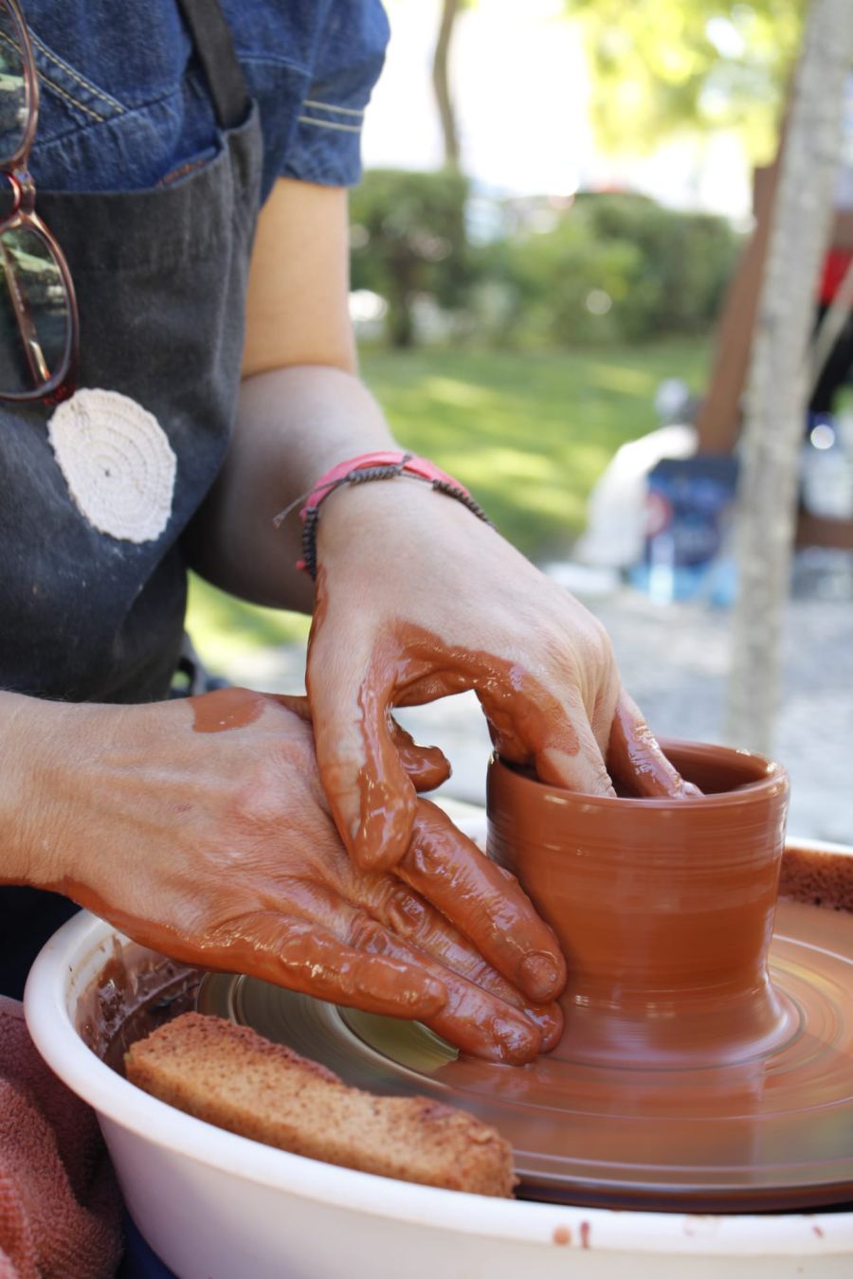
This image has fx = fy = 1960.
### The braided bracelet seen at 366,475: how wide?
About 0.064 m

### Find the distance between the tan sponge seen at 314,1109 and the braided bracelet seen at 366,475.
About 0.223 m

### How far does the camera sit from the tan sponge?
About 0.593 m

